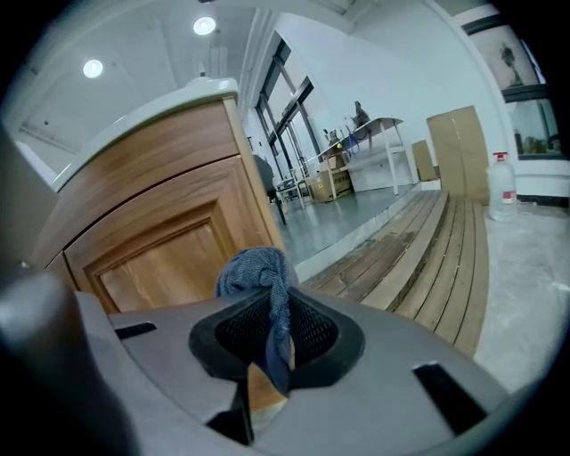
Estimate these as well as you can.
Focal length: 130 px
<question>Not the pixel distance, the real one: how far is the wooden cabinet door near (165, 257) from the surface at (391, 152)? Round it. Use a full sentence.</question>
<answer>Between the wooden cabinet door near (165, 257) and the surface at (391, 152), the distance is 5 feet.</answer>
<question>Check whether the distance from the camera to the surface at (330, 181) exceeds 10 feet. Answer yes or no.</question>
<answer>no</answer>
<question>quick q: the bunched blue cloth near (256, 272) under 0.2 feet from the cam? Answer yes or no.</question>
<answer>no</answer>
